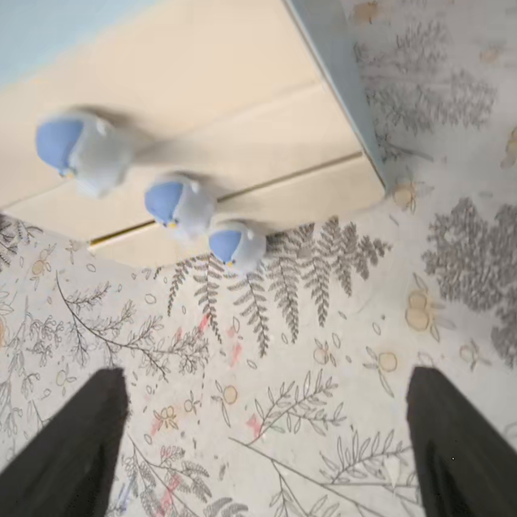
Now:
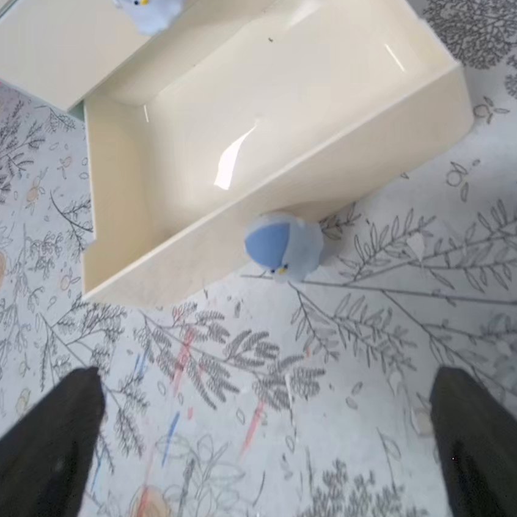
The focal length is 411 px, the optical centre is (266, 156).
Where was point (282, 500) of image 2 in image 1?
out of view
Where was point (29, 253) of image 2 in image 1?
[29, 331]
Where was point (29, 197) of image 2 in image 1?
[35, 269]
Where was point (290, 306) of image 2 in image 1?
[271, 487]
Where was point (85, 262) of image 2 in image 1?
hidden
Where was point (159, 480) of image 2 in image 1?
out of view
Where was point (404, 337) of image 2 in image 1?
out of view
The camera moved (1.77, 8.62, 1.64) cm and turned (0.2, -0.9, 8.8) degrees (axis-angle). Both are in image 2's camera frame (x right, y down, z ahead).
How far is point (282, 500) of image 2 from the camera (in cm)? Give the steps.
Same point in image 1: out of view, so can't triangulate
Depth by eye ~ 15.7 cm
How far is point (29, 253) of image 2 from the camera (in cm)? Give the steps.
Same point in image 1: (29, 331)
Lens distortion: small, but non-square pixels can throw off triangulation
Depth by eye ~ 30.2 cm
